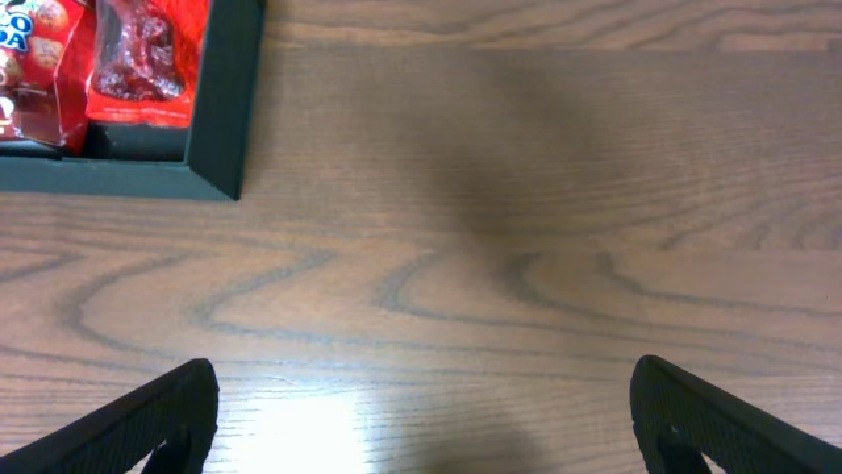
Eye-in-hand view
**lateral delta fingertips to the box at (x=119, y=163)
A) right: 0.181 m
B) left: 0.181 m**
B

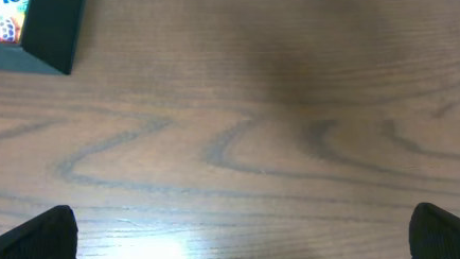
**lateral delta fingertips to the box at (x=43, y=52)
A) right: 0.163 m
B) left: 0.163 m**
B

